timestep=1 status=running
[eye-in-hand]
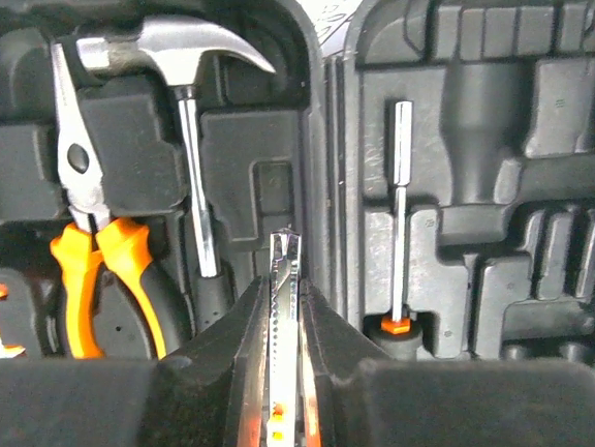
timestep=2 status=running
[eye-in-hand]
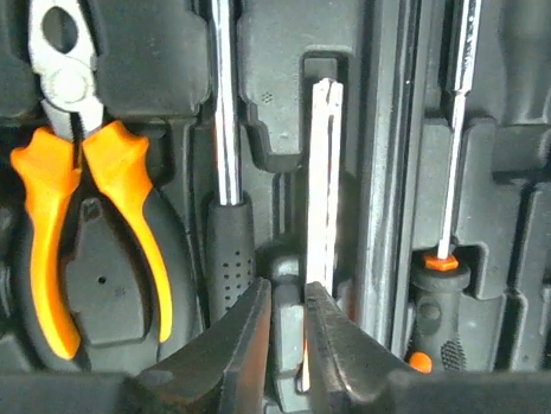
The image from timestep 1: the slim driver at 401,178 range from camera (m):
0.168
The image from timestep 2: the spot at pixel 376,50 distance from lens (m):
0.152
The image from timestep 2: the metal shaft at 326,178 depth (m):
0.161
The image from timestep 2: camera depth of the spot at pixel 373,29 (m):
0.150
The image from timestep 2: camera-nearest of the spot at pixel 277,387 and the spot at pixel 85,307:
spot at pixel 85,307
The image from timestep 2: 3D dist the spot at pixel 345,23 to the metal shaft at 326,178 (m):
0.051
